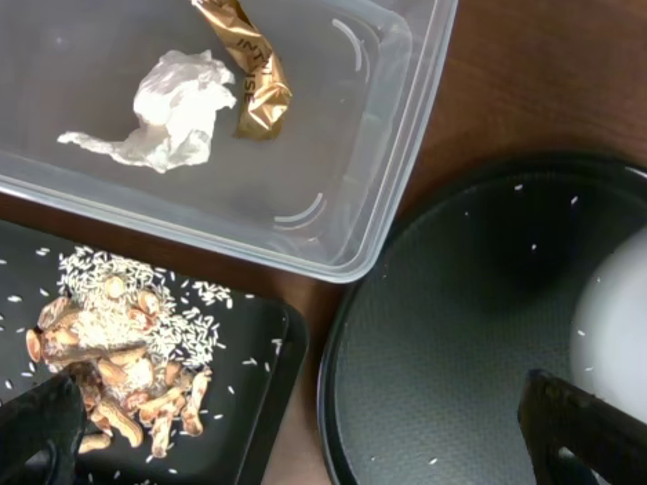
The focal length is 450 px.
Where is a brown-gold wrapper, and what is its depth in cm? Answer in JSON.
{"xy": [266, 87], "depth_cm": 28.4}
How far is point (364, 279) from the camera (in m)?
0.336
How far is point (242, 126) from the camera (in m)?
0.298
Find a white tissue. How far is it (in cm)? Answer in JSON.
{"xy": [181, 98], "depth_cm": 26.1}
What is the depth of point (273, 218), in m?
0.325
